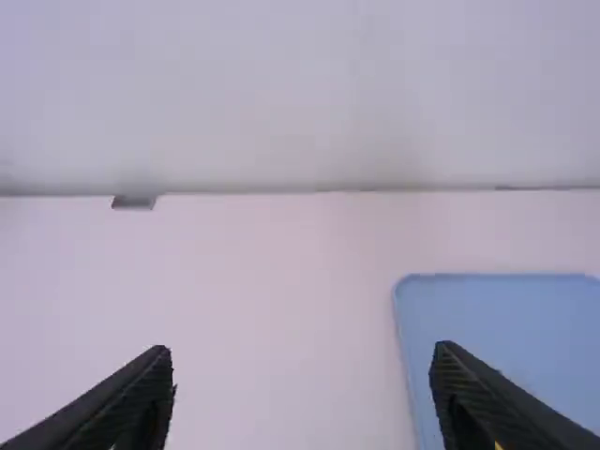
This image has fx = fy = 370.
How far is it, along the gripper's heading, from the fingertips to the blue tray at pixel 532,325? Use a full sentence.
Counting only the direction the gripper points, the blue tray at pixel 532,325 is ahead of the jaw tips by 10.2 inches.
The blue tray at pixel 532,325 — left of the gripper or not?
No.
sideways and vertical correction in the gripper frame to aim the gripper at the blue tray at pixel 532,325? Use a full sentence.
To center the blue tray at pixel 532,325 on the tool axis, the gripper moves 10.4 inches right and 8.3 inches down.
